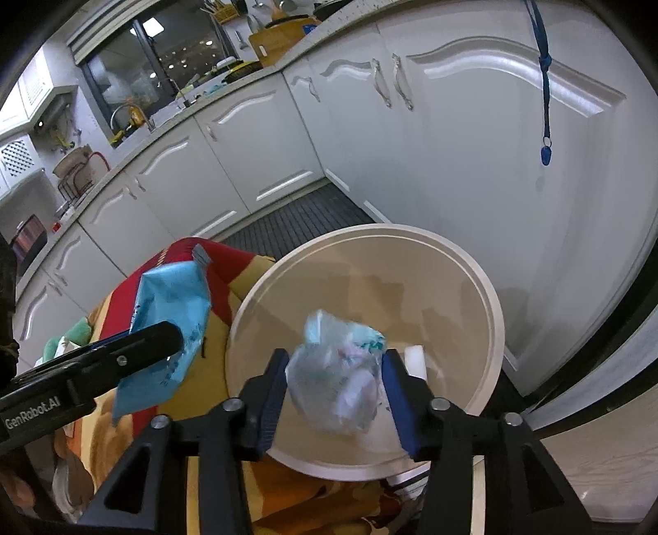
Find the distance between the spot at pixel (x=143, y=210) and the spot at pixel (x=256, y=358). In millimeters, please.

1312

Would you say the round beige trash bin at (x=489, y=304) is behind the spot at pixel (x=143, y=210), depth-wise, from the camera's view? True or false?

False

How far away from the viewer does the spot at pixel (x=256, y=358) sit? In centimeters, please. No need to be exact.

27

